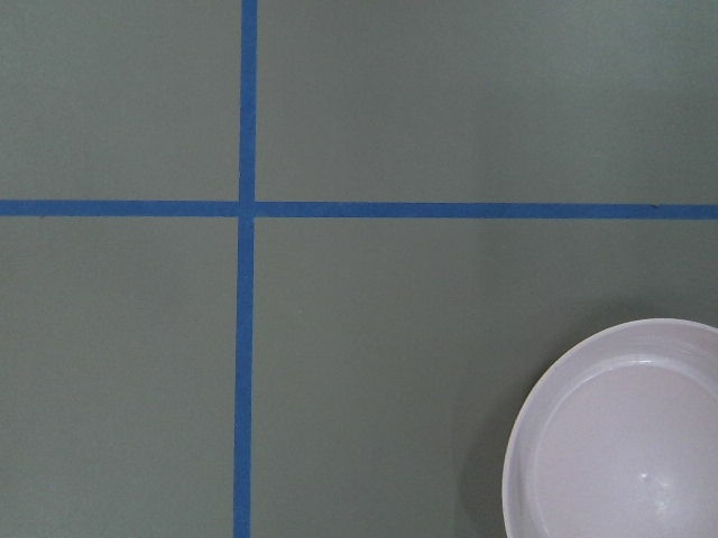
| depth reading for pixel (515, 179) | 13.5 in |
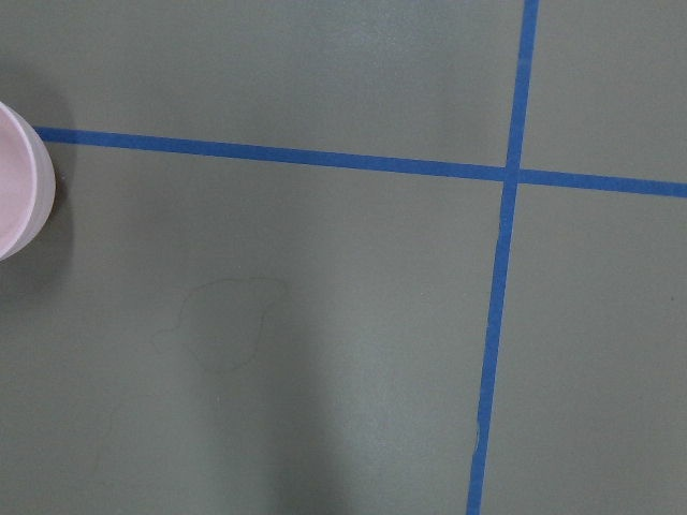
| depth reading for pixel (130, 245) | 14.3 in |
